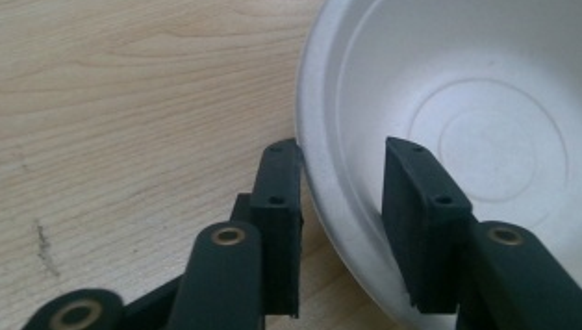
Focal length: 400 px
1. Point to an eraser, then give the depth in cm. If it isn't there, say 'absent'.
absent
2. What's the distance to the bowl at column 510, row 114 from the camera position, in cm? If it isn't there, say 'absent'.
14.9 centimeters
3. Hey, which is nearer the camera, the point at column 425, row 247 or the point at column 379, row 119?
the point at column 425, row 247
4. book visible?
nope
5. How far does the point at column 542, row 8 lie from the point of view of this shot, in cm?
14.1 centimeters
